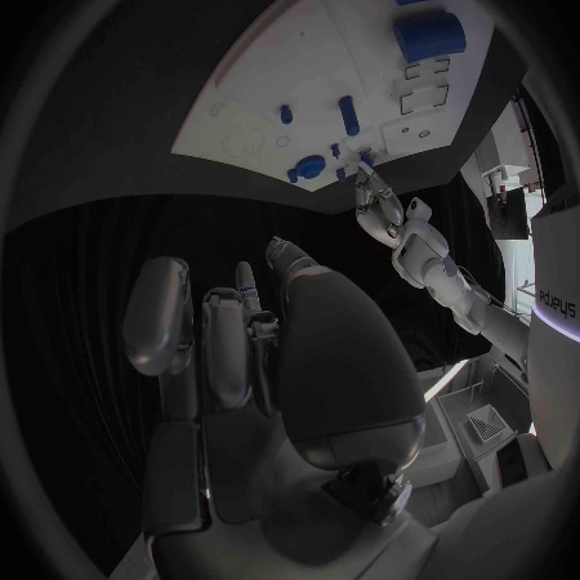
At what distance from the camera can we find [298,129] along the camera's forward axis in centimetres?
19.6

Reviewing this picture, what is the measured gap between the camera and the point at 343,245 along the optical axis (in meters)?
0.990

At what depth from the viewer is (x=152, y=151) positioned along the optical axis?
157 mm

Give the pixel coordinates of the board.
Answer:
(295, 75)

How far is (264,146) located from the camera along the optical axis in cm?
23.2

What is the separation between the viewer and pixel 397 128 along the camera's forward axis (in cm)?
20.5

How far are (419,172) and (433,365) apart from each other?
121.2cm

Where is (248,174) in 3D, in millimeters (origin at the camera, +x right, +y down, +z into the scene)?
(-83, -184, 311)

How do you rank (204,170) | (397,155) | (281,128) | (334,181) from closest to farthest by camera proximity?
(281,128)
(204,170)
(397,155)
(334,181)

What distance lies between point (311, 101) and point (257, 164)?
15.3 centimetres

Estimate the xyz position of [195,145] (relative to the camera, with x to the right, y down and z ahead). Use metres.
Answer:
(-0.125, -0.154, 0.178)

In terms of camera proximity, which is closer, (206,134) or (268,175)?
(206,134)

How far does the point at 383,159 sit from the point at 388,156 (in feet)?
0.044

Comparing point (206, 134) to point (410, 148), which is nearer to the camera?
point (206, 134)

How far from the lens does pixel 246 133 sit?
19.3 cm

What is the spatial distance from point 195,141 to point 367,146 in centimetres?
28.9

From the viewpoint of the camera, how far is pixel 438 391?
1294mm

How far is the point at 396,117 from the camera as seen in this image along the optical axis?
0.189 meters
